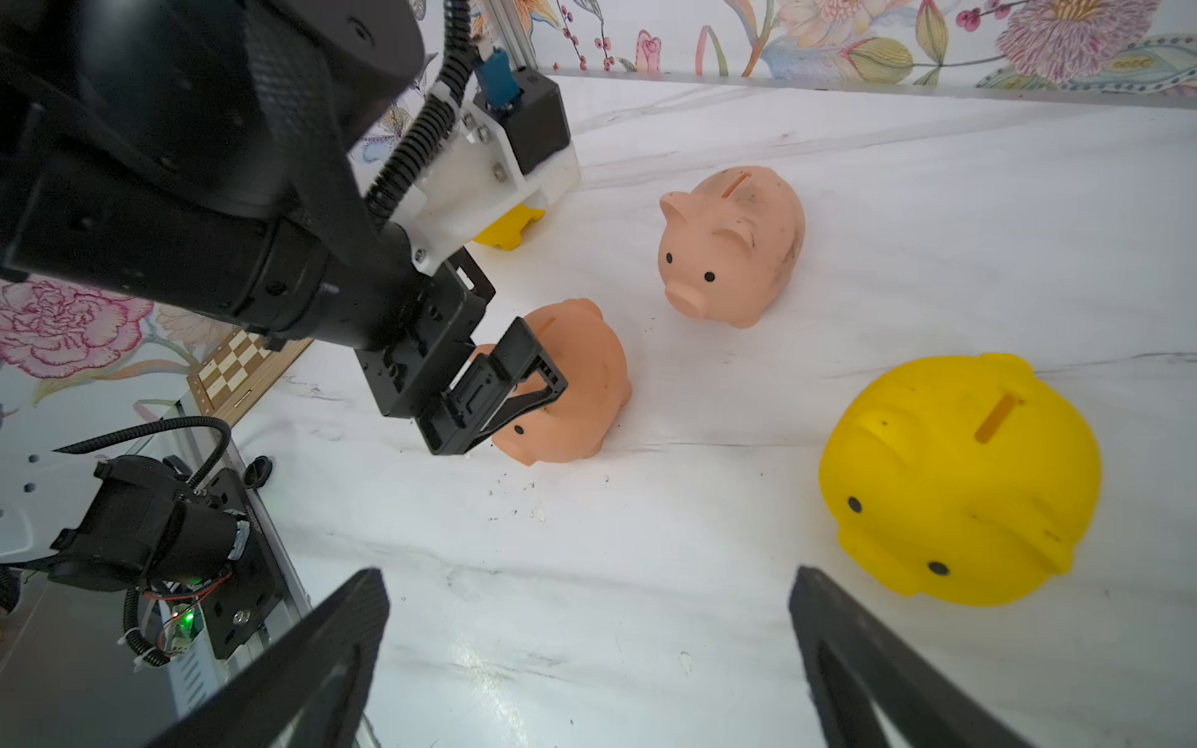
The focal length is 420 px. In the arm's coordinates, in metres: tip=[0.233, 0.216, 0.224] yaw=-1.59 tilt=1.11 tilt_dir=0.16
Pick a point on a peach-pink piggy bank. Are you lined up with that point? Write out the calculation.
Peach-pink piggy bank: pixel (558, 432)
Going straight down, the gripper lands at: (698, 647)
Offset right in the picture ≈ -0.068 m
Offset up in the picture ≈ 0.113 m
Picture right, in the arm's axes = (cos(yaw), sin(yaw)) = (cos(-1.59), sin(-1.59)) = (-0.019, -1.000)
Picture up, in the arm's axes = (-sin(yaw), cos(yaw)) = (1.000, -0.019)
Move = offset right × picture right + offset up × picture up = -0.068 × (-0.019, -1.000) + 0.113 × (1.000, -0.019) = (0.114, 0.066) m
New position = tip + move = (0.233, 0.216) + (0.114, 0.066) = (0.347, 0.282) m
Distance to move = √(0.114² + 0.066²) = 0.132 m
Lined up (within 0.02 m)? 0.132 ≥ 0.02, so no
